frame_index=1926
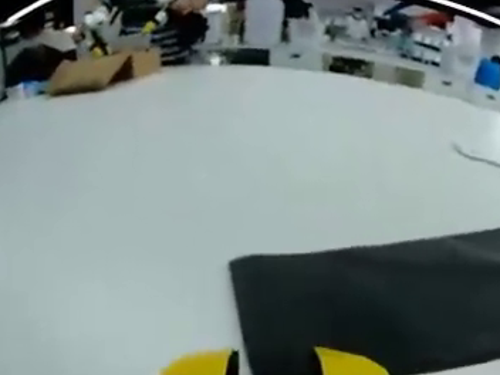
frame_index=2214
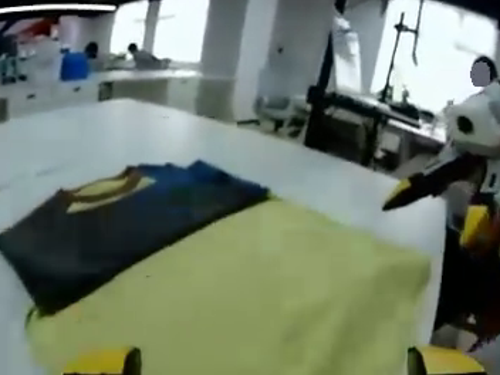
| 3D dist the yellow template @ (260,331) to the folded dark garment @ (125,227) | 17.7 cm |
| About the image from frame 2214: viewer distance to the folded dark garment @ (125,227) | 29.7 cm |
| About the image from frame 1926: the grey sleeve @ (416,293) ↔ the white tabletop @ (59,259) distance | 25.9 cm |
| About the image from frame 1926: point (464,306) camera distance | 14.6 cm |
